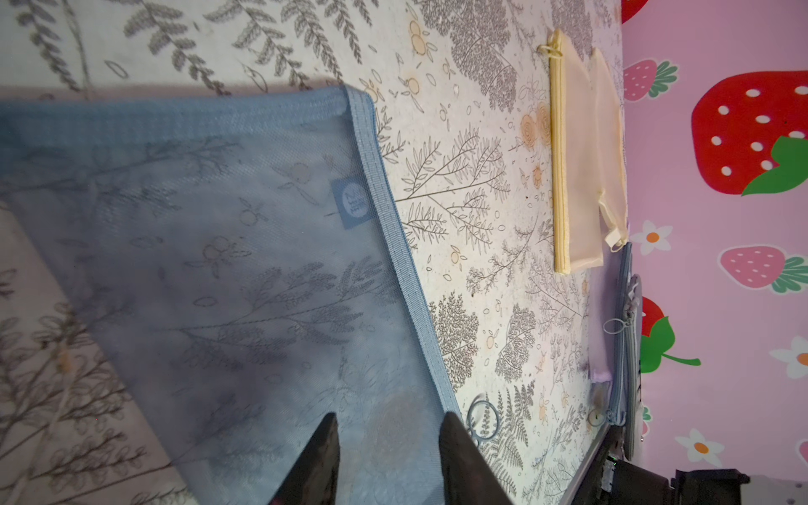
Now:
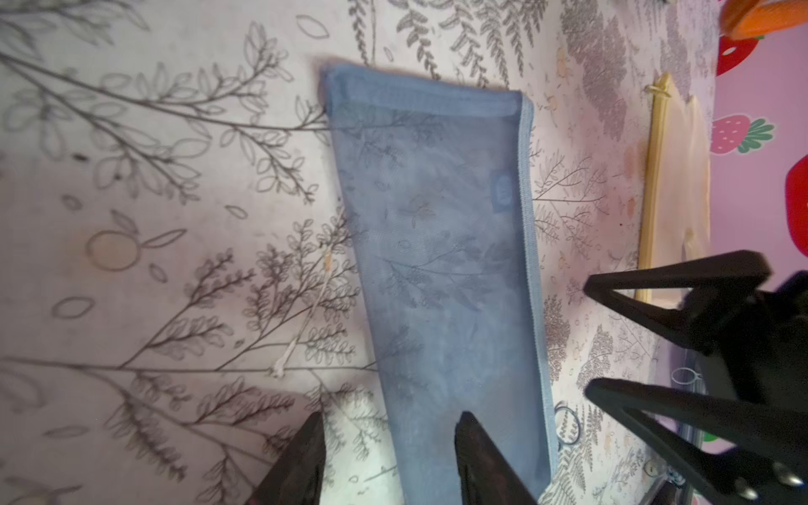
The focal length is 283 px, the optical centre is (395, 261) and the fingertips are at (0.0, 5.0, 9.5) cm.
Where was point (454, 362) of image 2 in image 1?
[318, 408]
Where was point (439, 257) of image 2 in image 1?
[270, 301]
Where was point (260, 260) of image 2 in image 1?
out of view
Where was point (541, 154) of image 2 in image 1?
[406, 147]
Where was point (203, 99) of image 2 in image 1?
out of view
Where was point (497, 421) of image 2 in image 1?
[395, 448]
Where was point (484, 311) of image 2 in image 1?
[354, 339]
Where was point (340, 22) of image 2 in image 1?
[4, 38]
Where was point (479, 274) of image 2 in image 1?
[338, 301]
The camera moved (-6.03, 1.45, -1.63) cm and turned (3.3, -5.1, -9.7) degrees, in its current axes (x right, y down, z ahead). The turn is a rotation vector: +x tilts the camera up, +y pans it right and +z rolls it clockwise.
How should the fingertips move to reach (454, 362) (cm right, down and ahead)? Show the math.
Same point in image 1: (318, 408)
Lens distortion: small
Without the rotation = (318, 408) rotated by (-3.3, 5.1, 9.7) degrees = (317, 412)
Parallax in x = 317 − 454 = -137 px
Pixels from centre = 317 − 395 = -78 px
Depth = (focal length × move right − pixels from centre × move ahead) ÷ parallax = (283 × (-6.03) − (-78) × (-1.63)) ÷ (-137) = (-1706.49 − 127.14) ÷ (-137) = -1833.63 ÷ (-137) = 13.4 cm
Right of the camera ≈ 2.8 cm
Down from the camera ≈ 4.4 cm
Offset = (right, down, depth) − fingertips = (2.8, 4.4, 13.4) − (0.0, 5.0, 9.5) = (2.8, -0.6, 3.9) cm
Would the fingertips close on that exact spot? no
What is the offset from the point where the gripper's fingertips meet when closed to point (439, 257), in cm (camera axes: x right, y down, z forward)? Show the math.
Same point in image 1: (270, 301)
Lens distortion: small
Without the rotation = (270, 301) rotated by (-3.3, 5.1, 9.7) degrees = (292, 297)
Parallax in x = 292 − 439 = -147 px
Pixels from centre = 292 − 395 = -103 px
Depth = (focal length × move right − pixels from centre × move ahead) ÷ parallax = (283 × (-6.03) − (-103) × (-1.63)) ÷ (-147) = (-1706.49 − 167.89) ÷ (-147) = -1874.38 ÷ (-147) = 12.8 cm
Right of the camera = (x − centre x) × depth ÷ focal length = (439 − 395) × 12.8 ÷ 283 = 2.0 cm
Down from the camera = (y − centre y) × depth ÷ focal length = (257 − 261) × 12.8 ÷ 283 = -0.2 cm
Offset = (right, down, depth) − fingertips = (2.0, -0.2, 12.8) − (0.0, 5.0, 9.5) = (2.0, -5.2, 3.3) cm
Would the fingertips close on that exact spot? no
